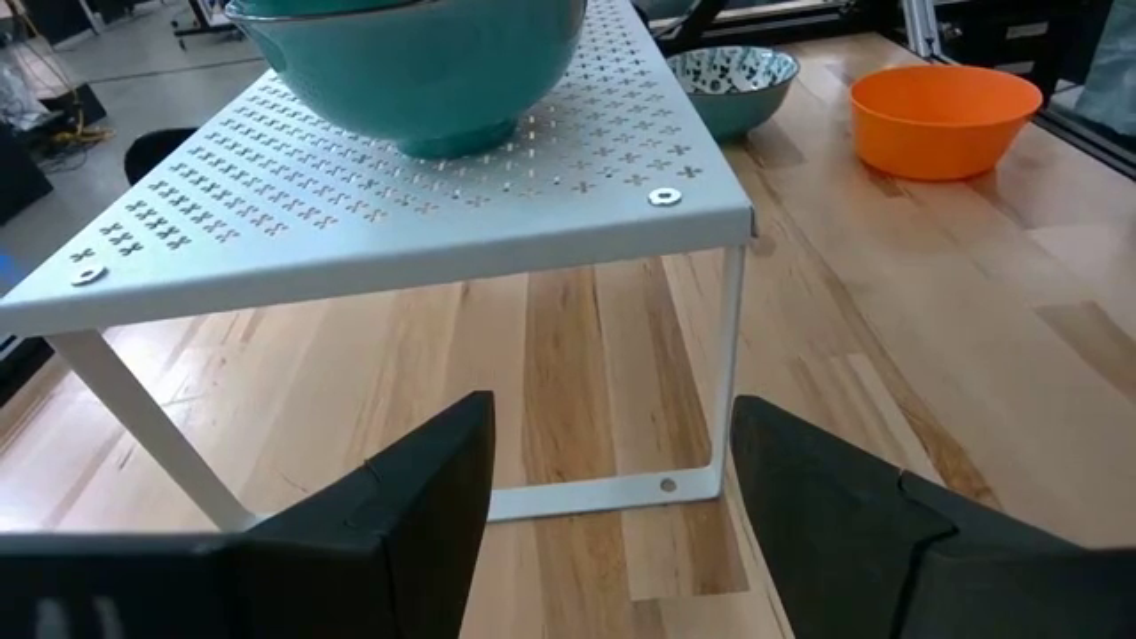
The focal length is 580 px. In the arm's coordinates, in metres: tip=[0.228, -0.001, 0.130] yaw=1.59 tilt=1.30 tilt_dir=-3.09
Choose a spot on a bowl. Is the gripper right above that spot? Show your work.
Bowl: pixel (941, 126)
Going straight down, the gripper lands: below the image
Offset right in the image ≈ 0.223 m
Offset up in the image ≈ 0.299 m
Image right, in the arm's axes = (cos(yaw), sin(yaw)) = (cos(1.59), sin(1.59)) = (-0.019, 1.000)
Image up, in the arm's axes = (-sin(yaw), cos(yaw)) = (-1.000, -0.019)
Move = offset right · image right + offset up · image up = 0.223 · (-0.019, 1.000) + 0.299 · (-1.000, -0.019) = (-0.303, 0.217) m
Goal = tip + move = (0.228, -0.001) + (-0.303, 0.217) = (-0.075, 0.216) m
Distance to move = √((-0.303)² + 0.217²) = 0.373 m
Lined up (within 0.02 m)? 0.373 ≥ 0.02, so no
